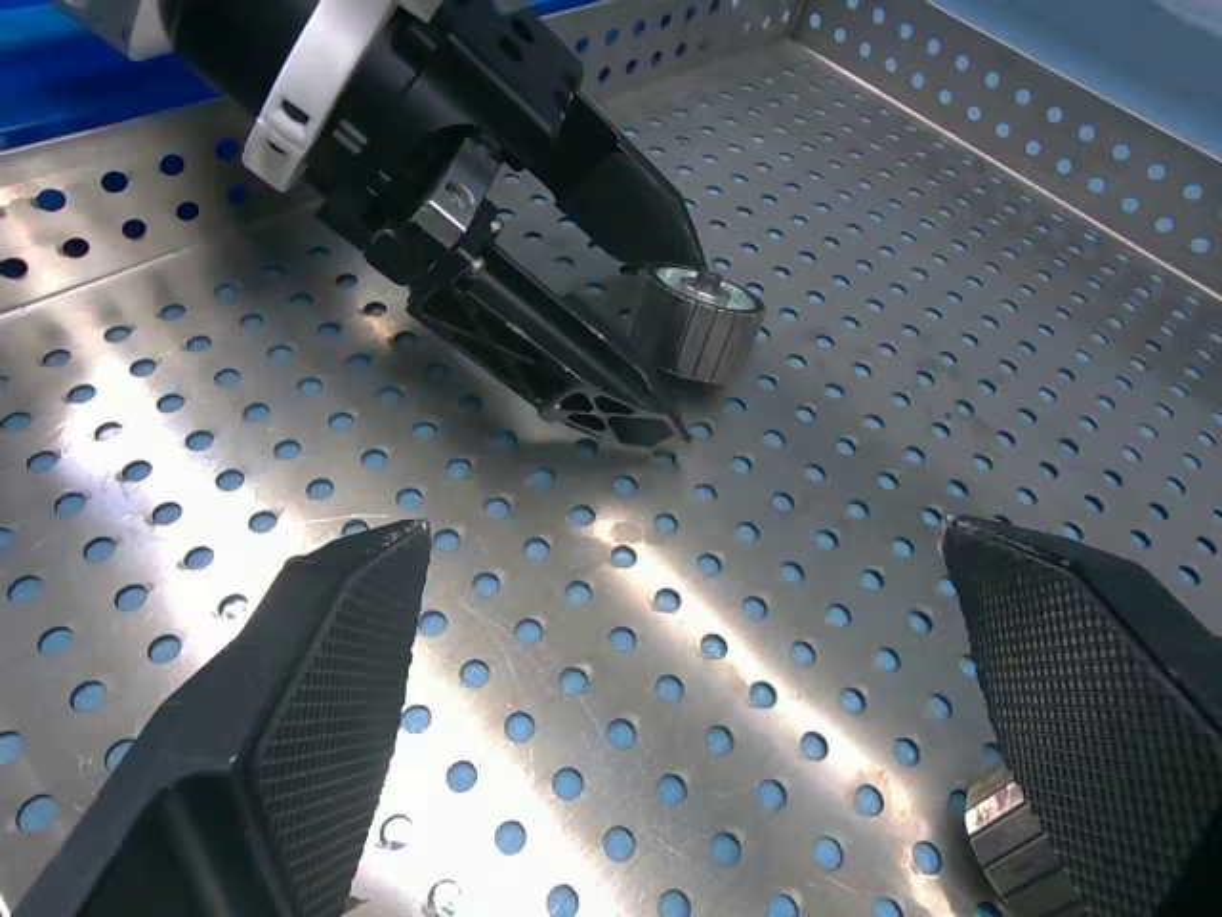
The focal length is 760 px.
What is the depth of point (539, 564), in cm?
19.0
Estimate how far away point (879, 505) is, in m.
0.22
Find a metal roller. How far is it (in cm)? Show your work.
Pixel: (697, 323)
Edge pixels: (637, 305), (750, 343)
Apparent size = √((750 - 637)² + (343 - 305)²) = 119 px
Actual size ≈ 3.4 cm
Distance = focal length · actual size / apparent size = 760 · 3.4 / 119 = 21.7 cm
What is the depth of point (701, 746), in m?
0.17
